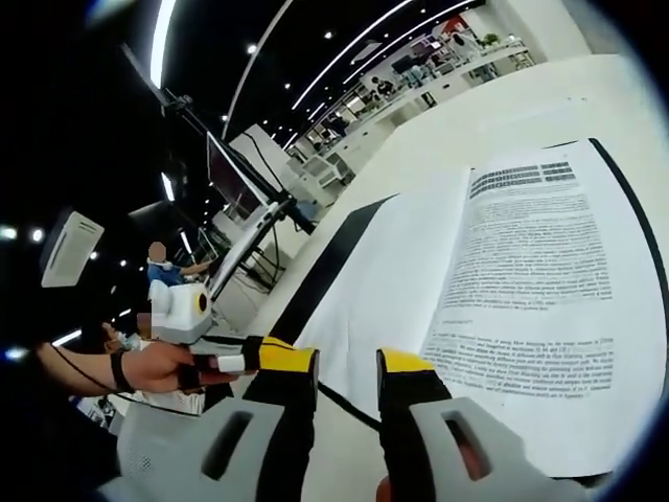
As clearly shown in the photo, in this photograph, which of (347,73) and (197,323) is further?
(347,73)

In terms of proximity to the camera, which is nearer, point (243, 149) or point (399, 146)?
point (399, 146)

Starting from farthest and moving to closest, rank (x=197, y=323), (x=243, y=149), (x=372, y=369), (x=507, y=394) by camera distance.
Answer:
(x=243, y=149) > (x=197, y=323) > (x=372, y=369) > (x=507, y=394)

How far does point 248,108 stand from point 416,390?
5031 millimetres

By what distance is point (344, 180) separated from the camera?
3.155 m

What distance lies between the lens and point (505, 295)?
0.117 meters

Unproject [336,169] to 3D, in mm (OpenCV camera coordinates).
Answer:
(-101, -1224, 2972)

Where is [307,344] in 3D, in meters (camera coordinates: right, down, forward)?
(-0.043, 0.107, 0.251)

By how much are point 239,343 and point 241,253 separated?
25.5 centimetres

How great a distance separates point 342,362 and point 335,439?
7.5 cm

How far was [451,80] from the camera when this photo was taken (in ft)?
4.593

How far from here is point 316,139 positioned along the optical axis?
4972mm

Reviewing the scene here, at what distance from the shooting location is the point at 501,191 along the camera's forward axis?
0.176 m

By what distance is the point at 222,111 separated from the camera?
2.851m

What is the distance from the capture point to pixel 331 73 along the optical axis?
417.1cm

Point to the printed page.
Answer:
(533, 272)

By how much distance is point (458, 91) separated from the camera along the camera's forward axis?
1427 mm

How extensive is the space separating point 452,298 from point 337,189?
3325 mm
